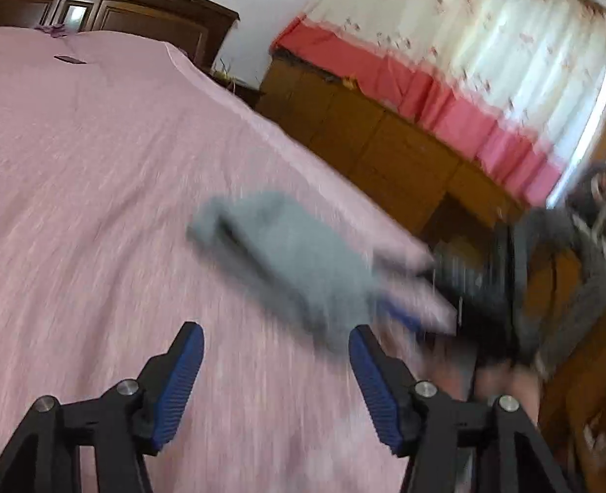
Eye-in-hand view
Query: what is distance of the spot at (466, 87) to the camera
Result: about 1608 mm
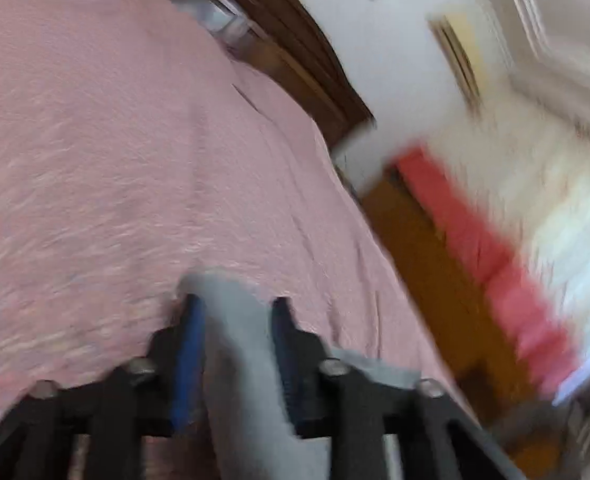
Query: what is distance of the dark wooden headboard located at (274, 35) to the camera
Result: about 1742 mm
